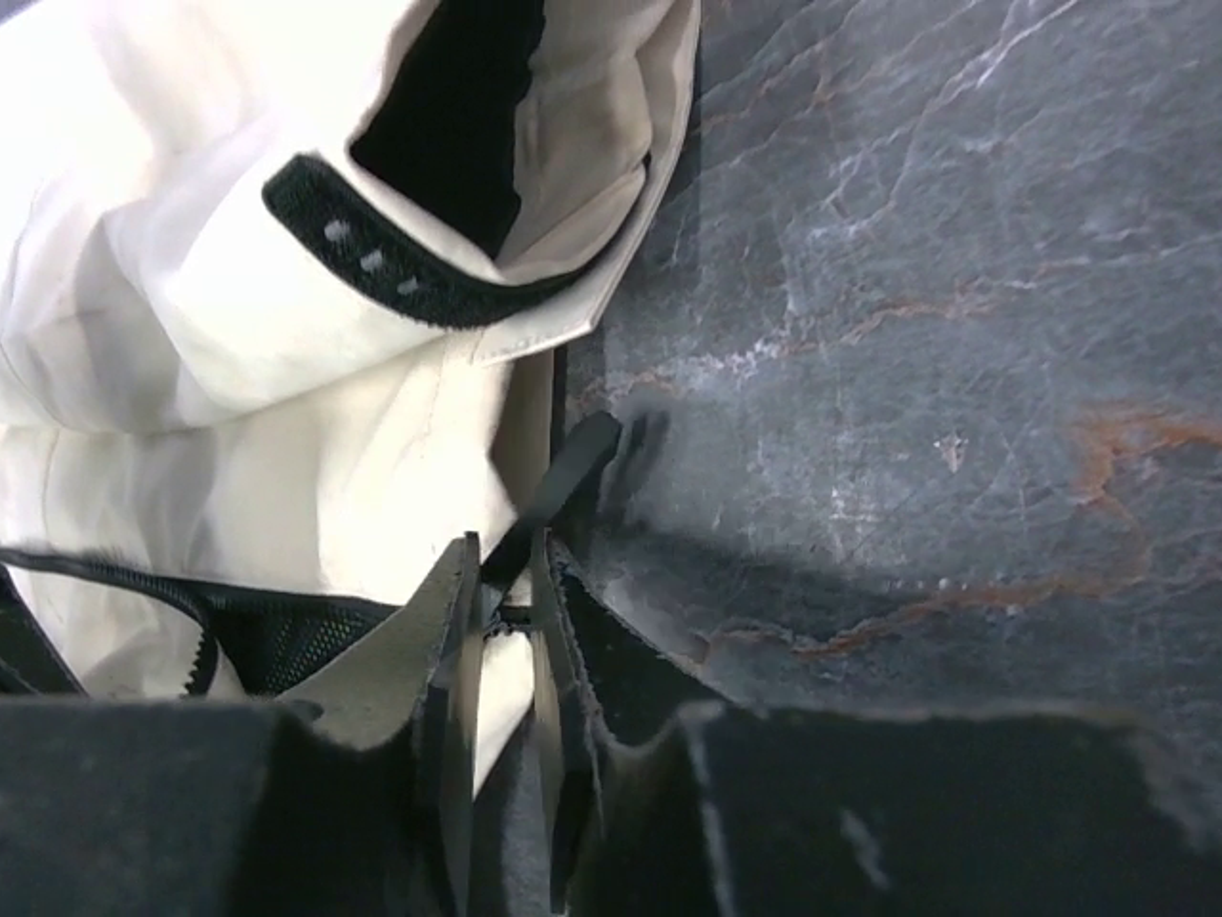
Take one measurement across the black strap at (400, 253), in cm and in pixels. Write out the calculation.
True size ≈ 4.0 cm
Edges: (262, 194), (529, 308)
Apparent size = √((529 − 262)² + (308 − 194)²) = 290 px
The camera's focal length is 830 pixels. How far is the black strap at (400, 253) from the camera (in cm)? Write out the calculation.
Distance = focal length × true size ÷ apparent size = 830 × 4.0 ÷ 290 = 11.4 cm
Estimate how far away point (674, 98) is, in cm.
14.3
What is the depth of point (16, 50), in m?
0.301
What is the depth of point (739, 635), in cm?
13.6
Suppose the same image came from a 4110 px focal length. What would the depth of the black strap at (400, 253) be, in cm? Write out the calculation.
Distance = focal length × true size ÷ apparent size = 4110 × 4.0 ÷ 290 = 56.7 cm
